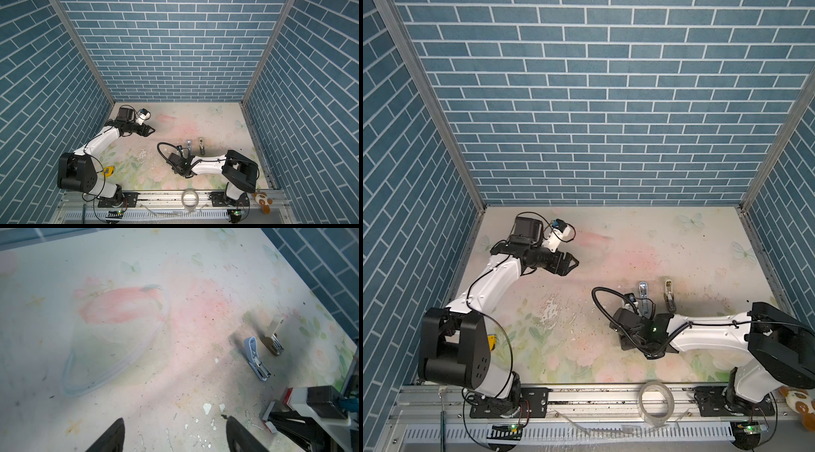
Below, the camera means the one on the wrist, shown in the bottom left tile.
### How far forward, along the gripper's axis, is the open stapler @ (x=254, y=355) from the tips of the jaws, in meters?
Roughly 0.207 meters

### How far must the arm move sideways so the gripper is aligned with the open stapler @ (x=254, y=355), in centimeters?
Right: 20.0 centimeters

